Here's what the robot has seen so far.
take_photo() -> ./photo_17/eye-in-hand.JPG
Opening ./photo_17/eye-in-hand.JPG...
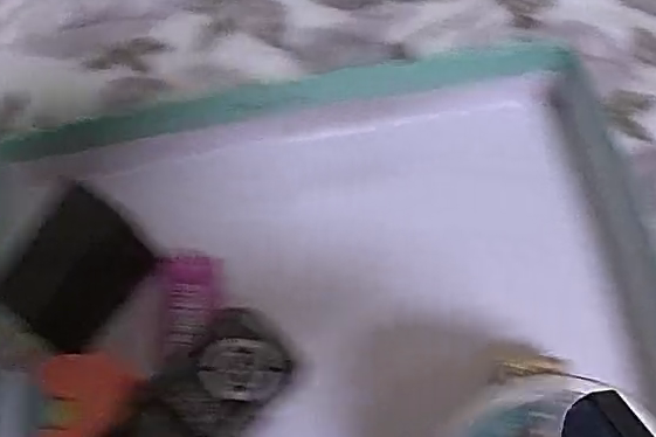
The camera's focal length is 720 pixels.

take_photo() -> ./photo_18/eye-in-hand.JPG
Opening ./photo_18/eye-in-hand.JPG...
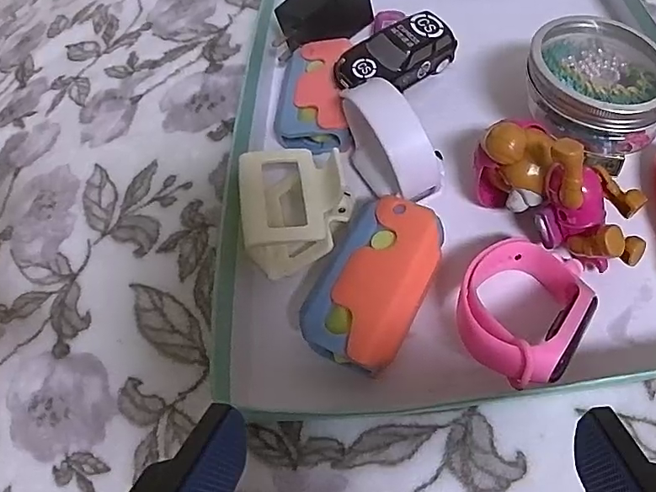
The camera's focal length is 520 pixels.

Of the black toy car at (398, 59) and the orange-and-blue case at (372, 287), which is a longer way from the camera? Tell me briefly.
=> Looks like the black toy car.
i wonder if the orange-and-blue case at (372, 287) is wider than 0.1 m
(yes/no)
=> No
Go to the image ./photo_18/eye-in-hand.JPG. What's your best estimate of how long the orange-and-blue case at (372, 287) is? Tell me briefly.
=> Around 0.070 m, longest side.
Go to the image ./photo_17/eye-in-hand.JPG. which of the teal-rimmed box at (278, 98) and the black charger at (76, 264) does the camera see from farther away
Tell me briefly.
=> The more distant is the teal-rimmed box.
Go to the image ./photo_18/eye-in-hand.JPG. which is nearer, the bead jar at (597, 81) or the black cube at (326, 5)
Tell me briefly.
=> The closer one is the bead jar.
